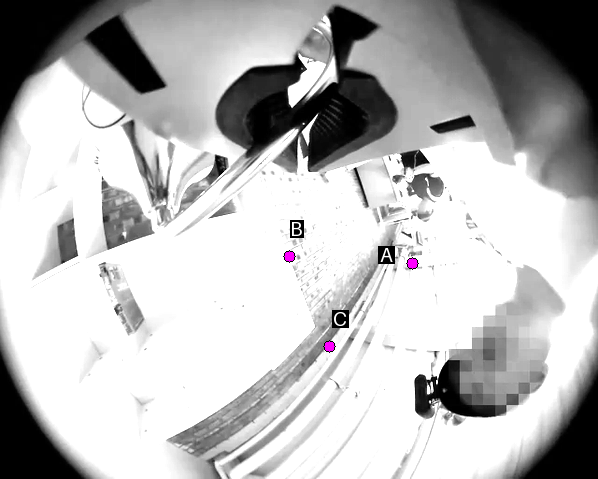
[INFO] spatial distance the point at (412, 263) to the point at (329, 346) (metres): 2.63
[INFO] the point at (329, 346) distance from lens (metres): 1.23
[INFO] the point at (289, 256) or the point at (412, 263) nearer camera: point at (289, 256)
